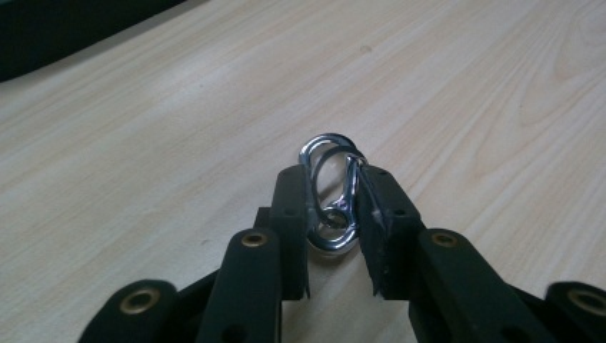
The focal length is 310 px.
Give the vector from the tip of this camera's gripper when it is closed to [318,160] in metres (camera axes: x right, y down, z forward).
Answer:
(-0.004, -0.012, 0.002)

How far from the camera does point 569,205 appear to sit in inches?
4.99

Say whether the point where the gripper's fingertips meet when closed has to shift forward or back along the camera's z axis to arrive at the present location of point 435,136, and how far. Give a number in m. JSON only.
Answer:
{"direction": "forward", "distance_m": 0.025}

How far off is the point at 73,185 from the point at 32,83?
6.0cm

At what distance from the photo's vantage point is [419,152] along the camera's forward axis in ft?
0.440

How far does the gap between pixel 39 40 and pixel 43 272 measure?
10.0 centimetres

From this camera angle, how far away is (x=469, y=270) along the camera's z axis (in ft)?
0.199

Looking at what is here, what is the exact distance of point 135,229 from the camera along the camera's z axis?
0.366ft

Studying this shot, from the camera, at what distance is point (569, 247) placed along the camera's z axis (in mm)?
118

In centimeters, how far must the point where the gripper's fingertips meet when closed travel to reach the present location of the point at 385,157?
3.4

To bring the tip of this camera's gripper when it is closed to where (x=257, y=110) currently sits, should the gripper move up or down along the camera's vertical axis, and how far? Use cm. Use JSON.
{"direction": "up", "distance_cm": 3.5}

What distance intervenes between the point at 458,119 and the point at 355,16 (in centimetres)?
8.2

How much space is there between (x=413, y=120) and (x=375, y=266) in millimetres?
84

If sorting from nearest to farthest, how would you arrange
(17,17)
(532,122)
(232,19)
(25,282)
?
1. (25,282)
2. (17,17)
3. (532,122)
4. (232,19)

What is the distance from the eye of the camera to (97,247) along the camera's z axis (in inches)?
4.25

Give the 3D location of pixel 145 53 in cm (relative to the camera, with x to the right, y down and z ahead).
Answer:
(-7.8, -5.8, 15.1)

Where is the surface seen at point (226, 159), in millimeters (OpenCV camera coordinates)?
(-31, -5, 127)

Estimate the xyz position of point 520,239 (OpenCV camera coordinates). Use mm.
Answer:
(84, 26, 119)

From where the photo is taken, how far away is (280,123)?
137mm

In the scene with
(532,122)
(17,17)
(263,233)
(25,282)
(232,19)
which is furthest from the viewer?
(232,19)

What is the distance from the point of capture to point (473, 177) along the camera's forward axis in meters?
0.130

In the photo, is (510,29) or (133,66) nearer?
(133,66)

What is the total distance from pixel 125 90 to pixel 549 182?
0.626 ft

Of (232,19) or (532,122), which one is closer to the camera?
(532,122)

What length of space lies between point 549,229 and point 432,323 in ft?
0.290

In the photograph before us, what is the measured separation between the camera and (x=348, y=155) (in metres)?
0.109
